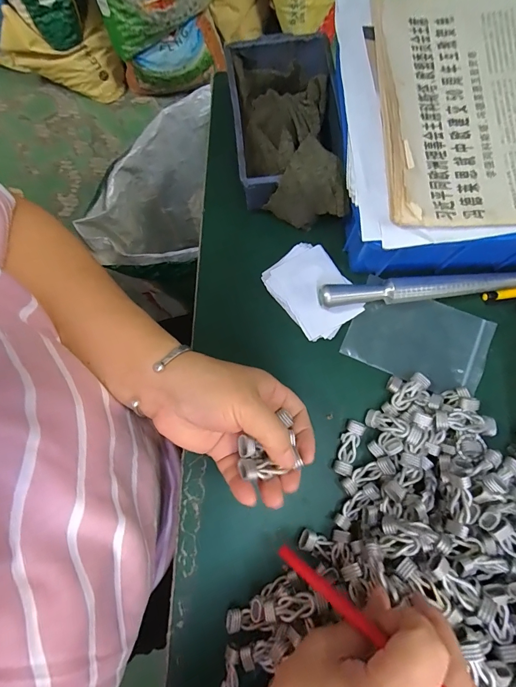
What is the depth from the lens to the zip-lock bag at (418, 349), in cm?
31.7
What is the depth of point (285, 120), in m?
0.29
